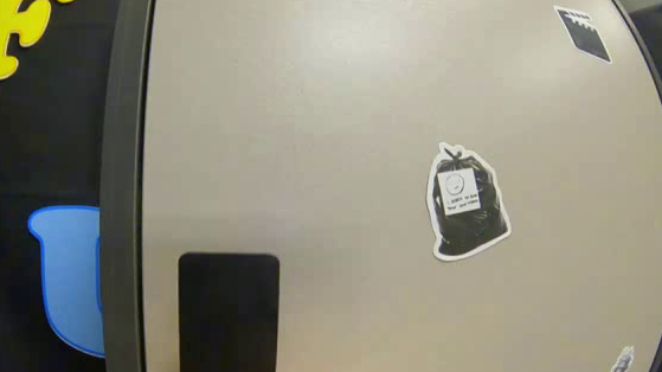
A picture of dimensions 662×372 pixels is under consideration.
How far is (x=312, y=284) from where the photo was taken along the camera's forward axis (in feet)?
0.45

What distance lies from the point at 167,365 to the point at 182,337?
0.05m

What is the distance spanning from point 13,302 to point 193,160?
0.62 meters

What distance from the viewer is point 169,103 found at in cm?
13.8

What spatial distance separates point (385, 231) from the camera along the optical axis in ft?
0.48

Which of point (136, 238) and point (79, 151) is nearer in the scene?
point (136, 238)

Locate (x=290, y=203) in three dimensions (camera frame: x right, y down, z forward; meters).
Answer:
(-0.015, 0.007, 0.140)

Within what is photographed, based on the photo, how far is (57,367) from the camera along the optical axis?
46.2 cm

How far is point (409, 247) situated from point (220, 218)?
0.244 ft

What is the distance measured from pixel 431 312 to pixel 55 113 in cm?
66.2

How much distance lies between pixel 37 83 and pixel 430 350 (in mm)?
727

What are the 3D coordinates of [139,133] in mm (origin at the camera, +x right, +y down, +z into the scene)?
(-74, -25, 134)

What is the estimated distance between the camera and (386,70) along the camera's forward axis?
0.519ft

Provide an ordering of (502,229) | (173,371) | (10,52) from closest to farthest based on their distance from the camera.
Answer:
1. (173,371)
2. (502,229)
3. (10,52)

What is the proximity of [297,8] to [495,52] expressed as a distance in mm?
101

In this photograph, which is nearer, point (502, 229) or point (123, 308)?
point (123, 308)

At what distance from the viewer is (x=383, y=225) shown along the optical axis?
147mm

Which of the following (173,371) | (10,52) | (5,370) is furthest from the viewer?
(10,52)

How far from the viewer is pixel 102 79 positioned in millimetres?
554

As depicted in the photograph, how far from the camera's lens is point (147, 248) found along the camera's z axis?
0.13 metres

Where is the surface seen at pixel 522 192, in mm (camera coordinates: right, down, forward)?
(91, 1, 164)

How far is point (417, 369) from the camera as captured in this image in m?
0.14
